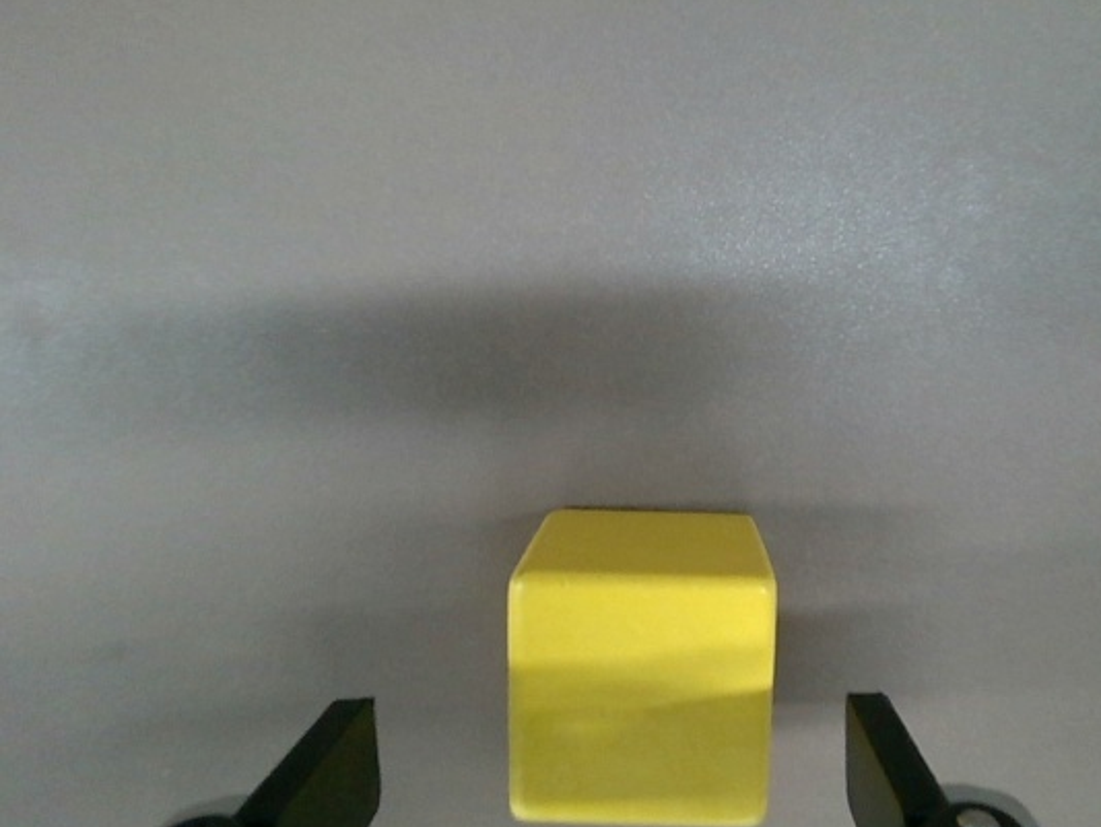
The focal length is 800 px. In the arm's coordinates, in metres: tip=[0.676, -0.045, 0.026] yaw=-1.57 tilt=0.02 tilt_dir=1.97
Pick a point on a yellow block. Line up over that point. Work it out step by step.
Yellow block: at (640, 611)
Spot straight below the gripper: (612, 710)
Offset right in the picture ≈ 0.007 m
Offset up in the picture ≈ 0.026 m
Picture right, in the arm's axes = (cos(yaw), sin(yaw)) = (cos(-1.57), sin(-1.57)) = (0.001, -1.000)
Picture up, in the arm's axes = (-sin(yaw), cos(yaw)) = (1.000, 0.001)
Move = offset right · picture right + offset up · picture up = 0.007 · (0.001, -1.000) + 0.026 · (1.000, 0.001) = (0.026, -0.007) m
Goal = tip + move = (0.676, -0.045) + (0.026, -0.007) = (0.702, -0.052) m
Length of the move = √(0.026² + (-0.007)²) = 0.027 m
Lined up before the move (within 0.02 m)? 0.027 ≥ 0.02, so no
